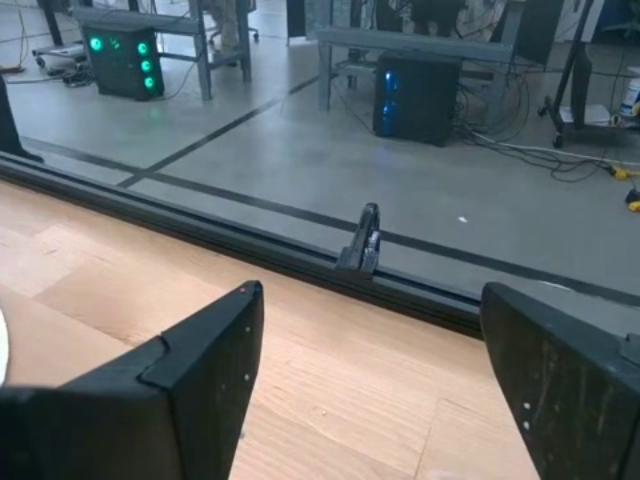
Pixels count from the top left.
Along the optical axis, pixel (184, 88) is offset behind pixel (511, 219) by 4.7 feet.
Along the optical axis, pixel (215, 50) is offset behind pixel (128, 172) by 4.5 feet.
Along the optical axis, pixel (118, 154) is offset behind pixel (11, 163) by 6.3 feet.
The scene depth at pixel (586, 230) is 6.0 feet.
Measured point to point, pixel (511, 219) and pixel (128, 172) are 6.1 feet apart.
From pixel (118, 154) to pixel (184, 88) it is 3.9 feet.
